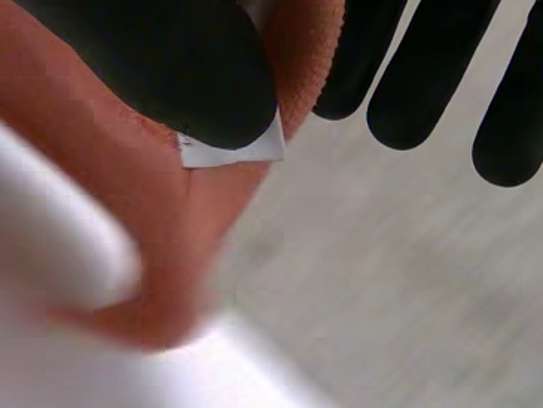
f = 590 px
1. Give me the depth of the spot at pixel x=439, y=353. Report lengths in millimeters. A rough figure will do. Just the number.
490
2. how far is it the spot at pixel x=362, y=322 to the spot at pixel x=206, y=365
Report lengths in millimeters. A rough figure will do. Just the number.
141
3. Camera distance of the spot at pixel x=206, y=365? Report lengths in millimeters. A rough figure will do. Just the number.
456
4. Let me check the distance from the spot at pixel x=439, y=353 to the spot at pixel x=272, y=256. Report lengths in millimeters. A rough figure will do. Just the number.
167
5. Where along the depth axis is the spot at pixel x=272, y=256, counting from the camera? Report lengths in millimeters. A rough figure will do. Just the number.
539
6. i need the depth for the spot at pixel x=345, y=182
Report lengths in millimeters. A rough figure will do. Just the number.
516
